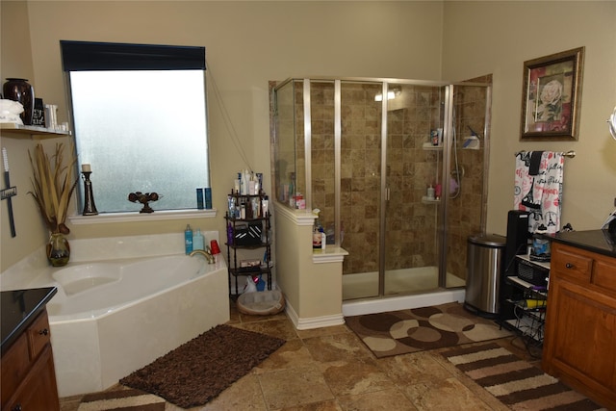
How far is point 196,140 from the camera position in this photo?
12.9 ft

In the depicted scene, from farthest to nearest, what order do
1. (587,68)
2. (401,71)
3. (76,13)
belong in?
(401,71)
(76,13)
(587,68)

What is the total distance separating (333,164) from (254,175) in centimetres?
77

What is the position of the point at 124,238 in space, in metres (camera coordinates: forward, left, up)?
(3.72, 1.66, -0.30)

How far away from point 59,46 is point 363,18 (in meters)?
2.75

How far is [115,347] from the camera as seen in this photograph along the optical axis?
99.8 inches

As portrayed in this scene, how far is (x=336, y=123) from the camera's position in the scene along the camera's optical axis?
3.43 meters

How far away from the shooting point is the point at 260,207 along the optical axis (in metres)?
3.77

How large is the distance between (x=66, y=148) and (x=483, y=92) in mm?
3687

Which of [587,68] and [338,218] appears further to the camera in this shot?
[338,218]

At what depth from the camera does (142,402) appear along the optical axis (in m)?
2.35

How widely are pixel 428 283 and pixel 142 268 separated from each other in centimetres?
260

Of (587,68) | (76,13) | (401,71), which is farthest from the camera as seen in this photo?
(401,71)

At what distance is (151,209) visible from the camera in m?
3.77

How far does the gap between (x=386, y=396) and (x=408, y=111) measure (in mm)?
2328

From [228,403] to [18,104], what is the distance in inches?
86.7

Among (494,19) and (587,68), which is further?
(494,19)

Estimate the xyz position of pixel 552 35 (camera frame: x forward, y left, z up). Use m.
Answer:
(3.00, -1.78, 1.24)

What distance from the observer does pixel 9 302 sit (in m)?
1.47

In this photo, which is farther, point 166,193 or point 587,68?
point 166,193

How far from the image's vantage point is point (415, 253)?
3936mm

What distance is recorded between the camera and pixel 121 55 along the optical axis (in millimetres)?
3471

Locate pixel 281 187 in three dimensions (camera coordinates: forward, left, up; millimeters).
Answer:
(3871, 249, 172)
